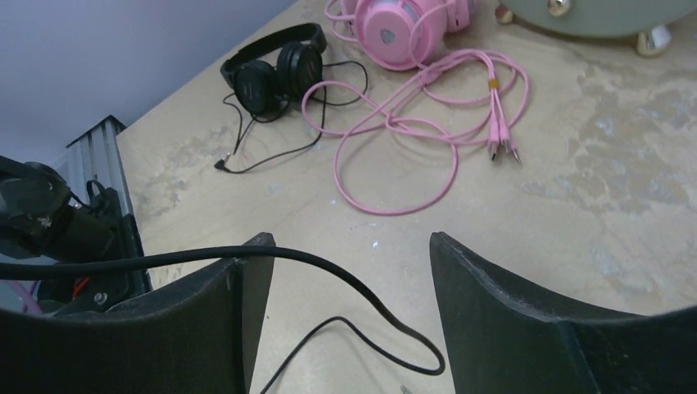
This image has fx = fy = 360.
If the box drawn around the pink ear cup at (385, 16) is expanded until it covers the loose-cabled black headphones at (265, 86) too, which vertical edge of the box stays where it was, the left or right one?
Right
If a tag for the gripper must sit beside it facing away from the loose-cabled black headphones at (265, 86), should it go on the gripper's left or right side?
Right
